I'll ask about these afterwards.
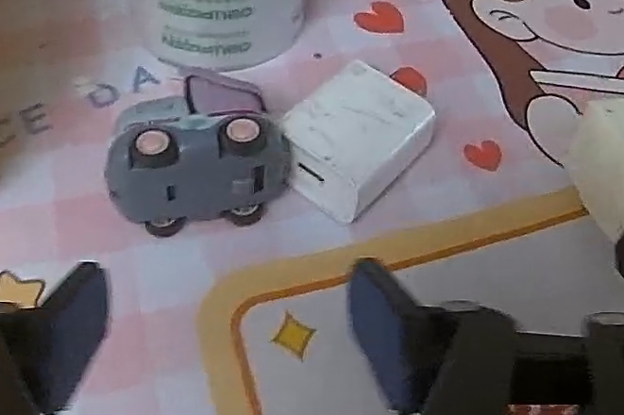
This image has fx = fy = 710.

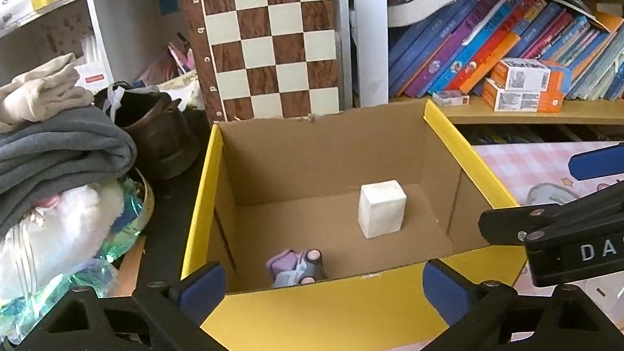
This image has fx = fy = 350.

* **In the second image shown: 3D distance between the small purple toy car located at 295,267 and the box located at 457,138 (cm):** 18.9
